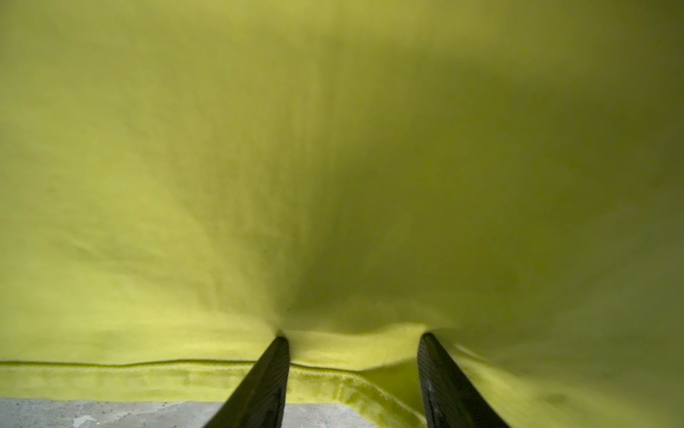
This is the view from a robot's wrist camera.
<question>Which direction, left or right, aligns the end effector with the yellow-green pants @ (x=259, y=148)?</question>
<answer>Left</answer>
